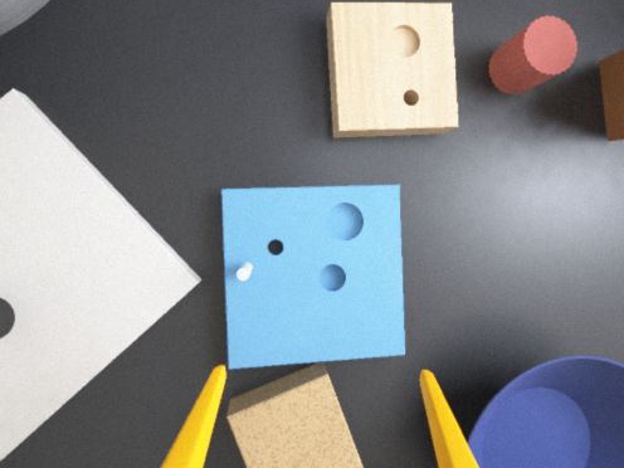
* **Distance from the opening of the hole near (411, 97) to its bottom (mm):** 13mm
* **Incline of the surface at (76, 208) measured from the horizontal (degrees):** 0°
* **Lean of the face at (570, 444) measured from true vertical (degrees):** 90°
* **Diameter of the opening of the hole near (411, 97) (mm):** 8mm
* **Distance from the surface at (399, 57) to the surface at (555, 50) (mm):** 73mm
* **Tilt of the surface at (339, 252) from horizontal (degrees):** 0°
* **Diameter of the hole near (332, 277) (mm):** 14mm
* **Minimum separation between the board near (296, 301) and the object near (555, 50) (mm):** 79mm
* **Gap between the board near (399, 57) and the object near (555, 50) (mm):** 27mm
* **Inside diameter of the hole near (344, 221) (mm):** 19mm
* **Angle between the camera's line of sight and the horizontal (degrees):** 84°
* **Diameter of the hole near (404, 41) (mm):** 16mm
